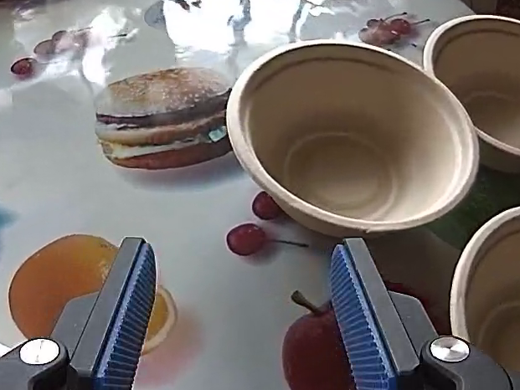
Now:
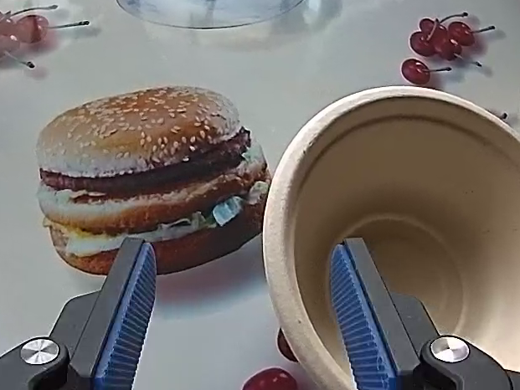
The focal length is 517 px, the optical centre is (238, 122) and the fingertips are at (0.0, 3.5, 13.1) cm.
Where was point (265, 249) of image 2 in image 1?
[233, 144]
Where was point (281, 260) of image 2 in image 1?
[246, 150]
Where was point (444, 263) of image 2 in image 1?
[376, 161]
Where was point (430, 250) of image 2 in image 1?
[366, 153]
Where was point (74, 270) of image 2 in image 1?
[117, 166]
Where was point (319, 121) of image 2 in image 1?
[260, 61]
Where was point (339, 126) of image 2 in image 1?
[275, 64]
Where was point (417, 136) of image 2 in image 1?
[341, 73]
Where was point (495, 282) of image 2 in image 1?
[413, 168]
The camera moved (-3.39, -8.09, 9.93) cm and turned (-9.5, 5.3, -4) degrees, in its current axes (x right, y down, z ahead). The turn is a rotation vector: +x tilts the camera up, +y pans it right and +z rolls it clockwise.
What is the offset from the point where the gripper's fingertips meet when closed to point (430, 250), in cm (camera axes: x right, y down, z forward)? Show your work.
Match in image 1: (366, 153)
Lens distortion: large, but it has little effect on this depth
Without the rotation = (366, 153) rotated by (9.5, -5.3, 4) degrees = (317, 74)
Shift in y = 74 − 250 = -176 px
Pixels from centre = 74 − 122 = -48 px
Depth = (focal length × move down − pixels from centre × move ahead) / shift = (517 × (-8.09) − (-48) × 9.93) / (-176) = (-4182.53 − (-476.64)) / (-176) = -3705.89 / (-176) = 21.1 cm
Right of the camera ≈ 8.4 cm
Down from the camera ≈ 5.6 cm
Offset = (right, down, depth) − fingertips = (8.4, 5.6, 21.1) − (0.0, 3.5, 13.1) = (8.4, 2.1, 8.0) cm
Between the fingers? no
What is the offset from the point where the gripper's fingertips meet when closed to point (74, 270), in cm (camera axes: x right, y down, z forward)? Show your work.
Match in image 1: (117, 166)
Lens distortion: large, but it has little effect on this depth
Without the rotation = (117, 166) rotated by (9.5, -5.3, 4) degrees = (65, 70)
Shift in y = 70 − 270 = -200 px
Pixels from centre = 70 − 122 = -52 px
Depth = (focal length × move down − pixels from centre × move ahead) / shift = (517 × (-8.09) − (-52) × 9.93) / (-200) = (-4182.53 − (-516.36)) / (-200) = -3666.17 / (-200) = 18.3 cm
Right of the camera ≈ -6.2 cm
Down from the camera ≈ 5.6 cm
Offset = (right, down, depth) − fingertips = (-6.2, 5.6, 18.3) − (0.0, 3.5, 13.1) = (-6.2, 2.1, 5.2) cm
Between the fingers? no
